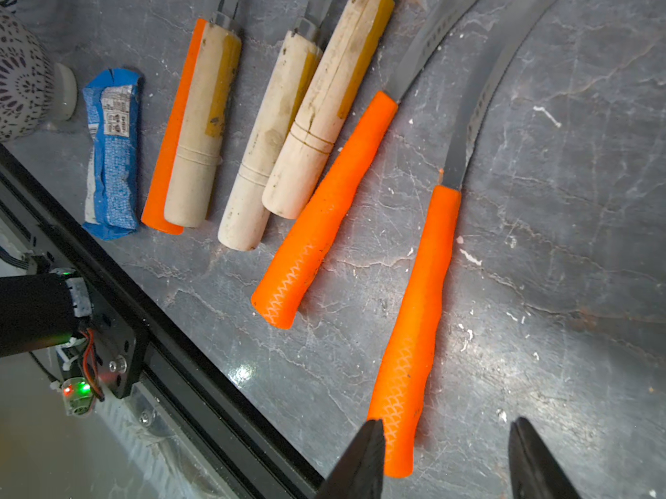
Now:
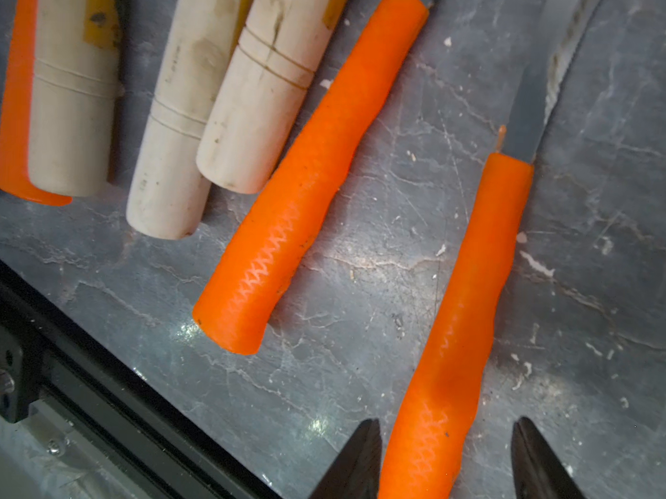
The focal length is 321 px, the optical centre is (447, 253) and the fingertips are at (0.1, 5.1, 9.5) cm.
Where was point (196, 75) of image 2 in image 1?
[266, 149]
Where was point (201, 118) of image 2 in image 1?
[266, 173]
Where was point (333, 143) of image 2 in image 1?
[342, 185]
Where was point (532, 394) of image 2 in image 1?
[474, 354]
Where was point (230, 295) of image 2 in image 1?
[273, 293]
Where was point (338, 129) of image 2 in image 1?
[345, 176]
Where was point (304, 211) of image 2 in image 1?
[323, 231]
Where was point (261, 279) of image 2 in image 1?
[293, 280]
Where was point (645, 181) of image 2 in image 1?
[531, 198]
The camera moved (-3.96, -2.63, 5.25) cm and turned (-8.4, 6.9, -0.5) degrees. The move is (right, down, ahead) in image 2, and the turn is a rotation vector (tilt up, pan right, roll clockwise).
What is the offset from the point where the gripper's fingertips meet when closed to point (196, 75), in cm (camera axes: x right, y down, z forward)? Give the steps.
In image 1: (266, 149)
Lens distortion: small
With the camera's turn undone = (266, 149) rotated by (8.4, -6.9, 0.5) degrees = (198, 80)
Parallax in y = 80 - 75 = 5 px, too small to triangulate
Estimated depth ≈ 11.2 cm
Right of the camera ≈ -8.8 cm
Down from the camera ≈ -5.8 cm
Offset = (right, down, depth) - fingertips = (-8.8, -5.8, 11.2) - (0.1, 5.1, 9.5) = (-8.9, -10.9, 1.7) cm
Is that point where the fingertips would close? no
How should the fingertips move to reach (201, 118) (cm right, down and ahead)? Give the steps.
In image 1: (266, 173)
Lens distortion: small
With the camera's turn undone = (266, 173) rotated by (8.4, -6.9, 0.5) degrees = (200, 109)
Parallax in y = 109 - 118 = -9 px, too small to triangulate
Estimated depth ≈ 11.7 cm
Right of the camera ≈ -9.0 cm
Down from the camera ≈ -4.6 cm
Offset = (right, down, depth) - fingertips = (-9.0, -4.6, 11.7) - (0.1, 5.1, 9.5) = (-9.1, -9.7, 2.2) cm
Is that point where the fingertips would close? no
